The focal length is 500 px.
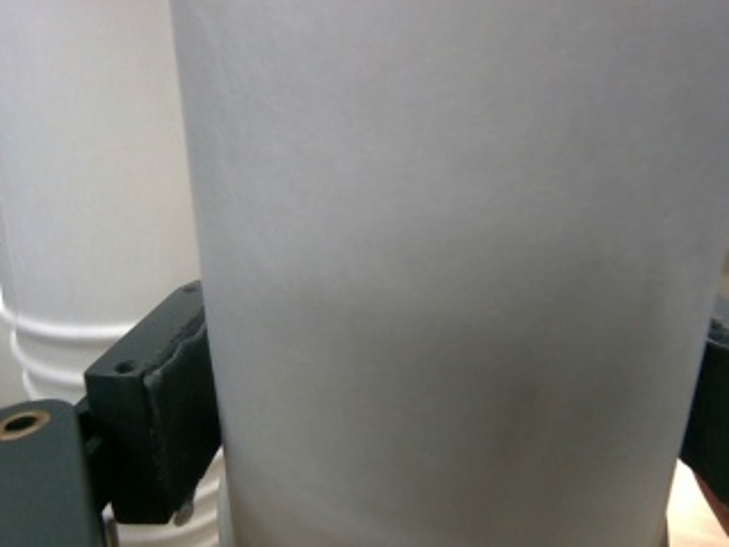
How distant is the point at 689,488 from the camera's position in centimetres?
40.4

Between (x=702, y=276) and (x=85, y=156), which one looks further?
(x=85, y=156)

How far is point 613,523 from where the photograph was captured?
59 mm

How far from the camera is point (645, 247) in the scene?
1.78 inches

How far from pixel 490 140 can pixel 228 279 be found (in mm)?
32

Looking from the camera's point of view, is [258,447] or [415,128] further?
[258,447]

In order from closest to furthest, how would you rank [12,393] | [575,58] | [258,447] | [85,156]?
[575,58] → [258,447] → [85,156] → [12,393]

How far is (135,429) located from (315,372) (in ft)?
0.096

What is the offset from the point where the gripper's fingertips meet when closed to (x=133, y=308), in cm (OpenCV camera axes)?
(-8.7, 0.5, 4.7)

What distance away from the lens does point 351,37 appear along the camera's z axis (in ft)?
0.132

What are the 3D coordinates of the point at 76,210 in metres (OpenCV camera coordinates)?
(-0.084, -0.018, 0.150)

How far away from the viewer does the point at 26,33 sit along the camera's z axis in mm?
138

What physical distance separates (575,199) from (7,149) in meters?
0.165

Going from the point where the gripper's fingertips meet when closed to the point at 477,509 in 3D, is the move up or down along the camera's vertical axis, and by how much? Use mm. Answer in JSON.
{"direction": "down", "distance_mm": 20}

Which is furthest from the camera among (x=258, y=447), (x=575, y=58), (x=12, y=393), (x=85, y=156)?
(x=12, y=393)

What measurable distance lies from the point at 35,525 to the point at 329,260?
0.036m

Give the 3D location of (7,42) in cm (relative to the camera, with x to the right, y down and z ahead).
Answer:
(-9.6, -6.3, 13.9)

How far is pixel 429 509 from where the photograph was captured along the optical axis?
5.5 cm

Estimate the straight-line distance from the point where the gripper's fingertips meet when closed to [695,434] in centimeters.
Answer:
5.5

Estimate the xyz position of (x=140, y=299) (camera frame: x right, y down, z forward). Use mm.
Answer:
(-70, 8, 158)

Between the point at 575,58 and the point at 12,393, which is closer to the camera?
the point at 575,58

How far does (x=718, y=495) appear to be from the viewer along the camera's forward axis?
0.070 meters

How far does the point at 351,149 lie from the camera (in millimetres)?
43

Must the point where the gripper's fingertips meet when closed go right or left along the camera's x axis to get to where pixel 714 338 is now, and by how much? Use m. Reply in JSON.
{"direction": "right", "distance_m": 0.036}

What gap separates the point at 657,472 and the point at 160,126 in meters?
0.149

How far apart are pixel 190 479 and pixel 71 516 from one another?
2.6 centimetres

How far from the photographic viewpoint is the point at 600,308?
4.6 centimetres
